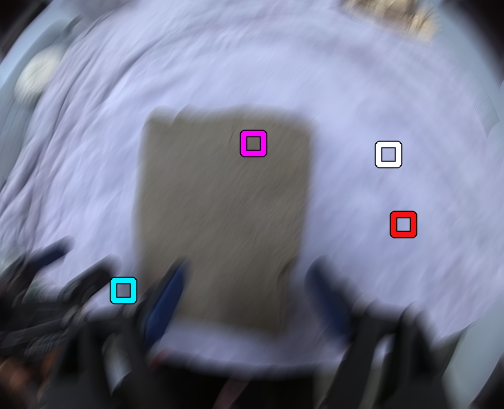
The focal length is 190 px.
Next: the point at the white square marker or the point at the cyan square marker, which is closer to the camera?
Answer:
the point at the white square marker
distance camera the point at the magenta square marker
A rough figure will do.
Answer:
around 209 millimetres
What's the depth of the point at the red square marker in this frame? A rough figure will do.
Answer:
around 190 millimetres
